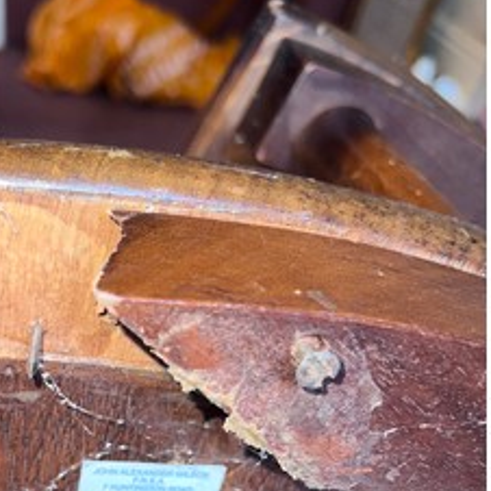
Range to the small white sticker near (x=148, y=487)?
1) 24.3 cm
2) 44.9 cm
2
